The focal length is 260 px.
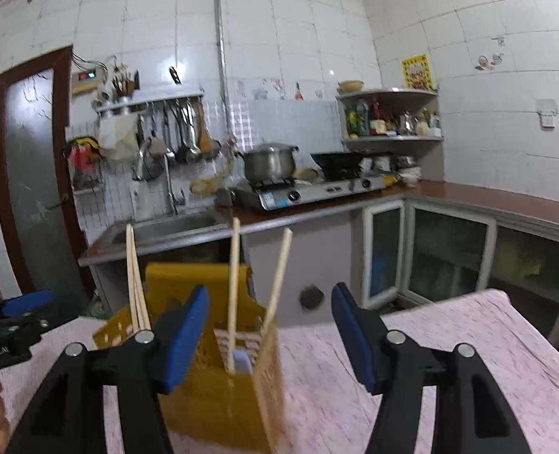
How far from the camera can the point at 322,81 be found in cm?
156.5

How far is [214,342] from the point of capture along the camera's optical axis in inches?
8.51

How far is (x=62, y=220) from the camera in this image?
1.064 m

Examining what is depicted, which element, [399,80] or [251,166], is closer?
[251,166]

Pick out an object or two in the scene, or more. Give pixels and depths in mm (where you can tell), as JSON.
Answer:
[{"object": "lidded pot", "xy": [269, 163], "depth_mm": 1112}, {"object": "yellow slotted utensil holder", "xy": [221, 396], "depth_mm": 144}, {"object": "wall rack", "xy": [150, 96], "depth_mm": 1060}, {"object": "gas stove", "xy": [309, 192], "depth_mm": 1076}, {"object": "steel sink", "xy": [167, 230]}]

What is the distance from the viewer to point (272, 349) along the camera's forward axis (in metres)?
0.180

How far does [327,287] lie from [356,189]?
0.503 metres

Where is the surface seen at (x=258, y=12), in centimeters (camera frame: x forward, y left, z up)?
(125.8, 11.8, 142.8)

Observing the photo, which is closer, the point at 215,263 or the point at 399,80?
the point at 215,263

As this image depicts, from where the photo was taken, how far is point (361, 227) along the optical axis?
1191 mm

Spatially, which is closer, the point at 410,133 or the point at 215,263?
the point at 215,263

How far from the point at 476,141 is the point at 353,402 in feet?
5.622

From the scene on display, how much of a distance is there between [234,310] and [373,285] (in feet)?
4.220

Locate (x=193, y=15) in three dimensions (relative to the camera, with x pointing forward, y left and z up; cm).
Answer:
(109.6, 51.1, 129.3)

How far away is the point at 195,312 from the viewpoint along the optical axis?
3.96 inches

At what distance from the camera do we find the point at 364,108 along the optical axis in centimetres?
156.1

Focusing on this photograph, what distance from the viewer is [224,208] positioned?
1.267m

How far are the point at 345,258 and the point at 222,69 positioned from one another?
4.116 feet
